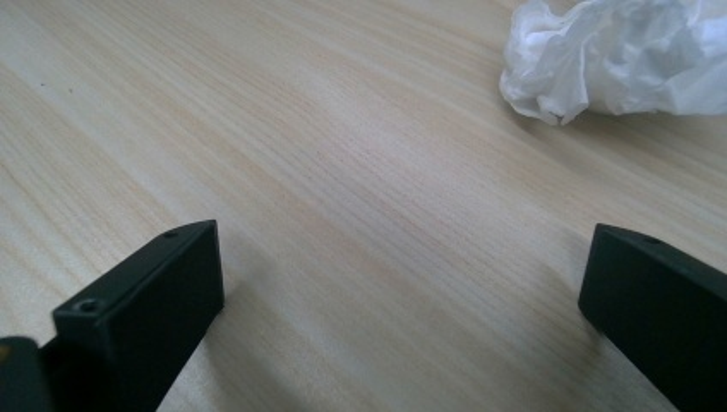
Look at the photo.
[INFO] pixel (160, 368) z distance from camera: 2.4 in
[INFO] pixel (186, 19) ↔ pixel (659, 308) distance: 6.8 in
[INFO] pixel (36, 215) z-depth: 4.3 in
